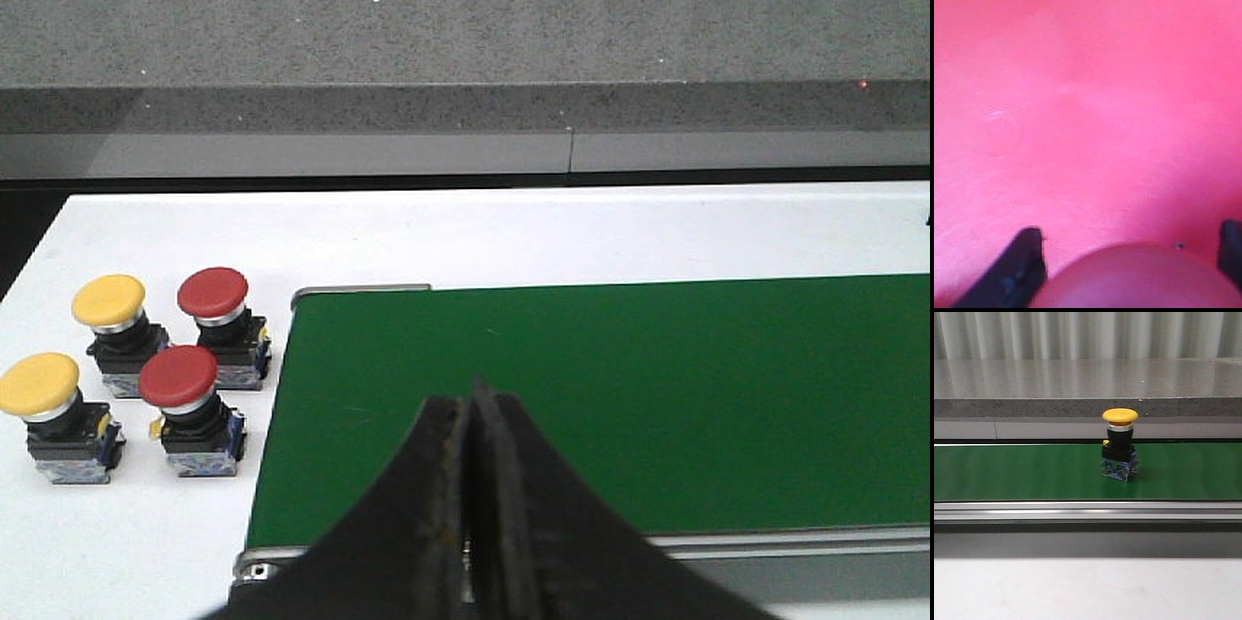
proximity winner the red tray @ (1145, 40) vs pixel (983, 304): pixel (983, 304)
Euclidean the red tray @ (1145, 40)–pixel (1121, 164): 5 cm
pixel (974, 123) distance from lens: 21 cm
